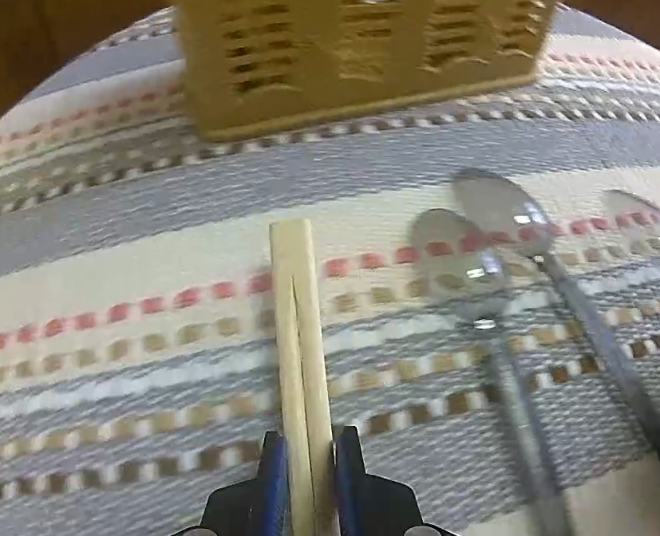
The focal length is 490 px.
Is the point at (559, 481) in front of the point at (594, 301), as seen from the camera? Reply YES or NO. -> YES.
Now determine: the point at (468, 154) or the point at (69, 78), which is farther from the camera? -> the point at (69, 78)
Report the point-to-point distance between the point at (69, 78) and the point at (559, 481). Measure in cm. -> About 30.8 cm, straight-line.
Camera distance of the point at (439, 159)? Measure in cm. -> Roughly 20.5 cm.
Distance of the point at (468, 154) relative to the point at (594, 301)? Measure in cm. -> approx 8.3 cm
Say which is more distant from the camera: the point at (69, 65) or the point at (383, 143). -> I'd go with the point at (69, 65).
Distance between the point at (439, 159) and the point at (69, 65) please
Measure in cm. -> About 22.3 cm apart.
